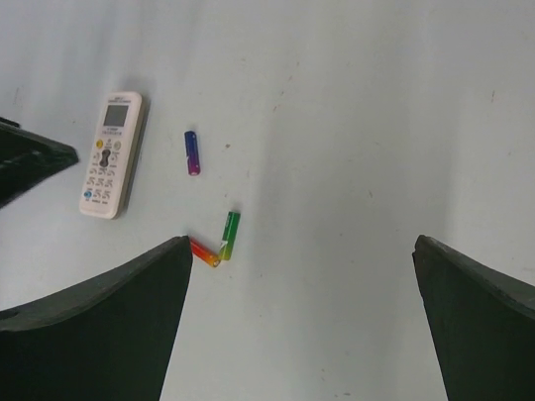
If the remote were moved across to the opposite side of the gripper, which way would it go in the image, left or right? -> right
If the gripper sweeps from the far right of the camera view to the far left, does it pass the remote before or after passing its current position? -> after
